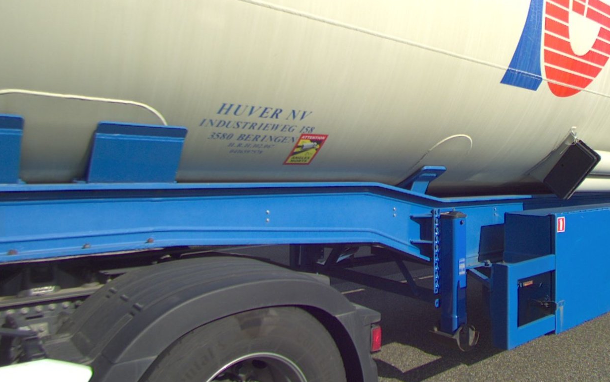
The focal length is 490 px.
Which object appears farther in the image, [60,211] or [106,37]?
[60,211]

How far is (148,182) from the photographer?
2220 mm

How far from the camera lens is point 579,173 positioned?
369cm

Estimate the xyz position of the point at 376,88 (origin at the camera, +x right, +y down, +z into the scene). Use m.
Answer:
(0.37, -0.52, 2.53)

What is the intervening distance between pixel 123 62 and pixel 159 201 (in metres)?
0.68

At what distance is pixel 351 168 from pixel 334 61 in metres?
0.84

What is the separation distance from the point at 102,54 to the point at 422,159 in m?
2.06

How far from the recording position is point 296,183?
268 cm

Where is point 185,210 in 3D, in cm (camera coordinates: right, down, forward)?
(-55, 9, 237)

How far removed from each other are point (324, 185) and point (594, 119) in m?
2.58

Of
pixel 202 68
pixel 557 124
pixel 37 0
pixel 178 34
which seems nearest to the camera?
pixel 37 0

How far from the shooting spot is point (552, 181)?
154 inches

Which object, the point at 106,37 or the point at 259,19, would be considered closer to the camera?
the point at 106,37

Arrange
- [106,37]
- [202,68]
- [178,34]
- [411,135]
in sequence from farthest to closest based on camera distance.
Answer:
[411,135], [202,68], [178,34], [106,37]

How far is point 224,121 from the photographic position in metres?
2.26

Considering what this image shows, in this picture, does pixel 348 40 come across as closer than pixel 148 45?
No

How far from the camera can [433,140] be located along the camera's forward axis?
10.0 ft

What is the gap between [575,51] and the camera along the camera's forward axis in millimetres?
3308

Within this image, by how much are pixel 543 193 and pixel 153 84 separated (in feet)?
11.3

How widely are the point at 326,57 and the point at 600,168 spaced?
284 cm

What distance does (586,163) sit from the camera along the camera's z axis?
12.1ft

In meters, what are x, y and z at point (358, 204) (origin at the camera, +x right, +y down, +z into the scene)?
(0.33, 0.08, 2.99)

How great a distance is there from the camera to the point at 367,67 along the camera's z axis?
242 cm
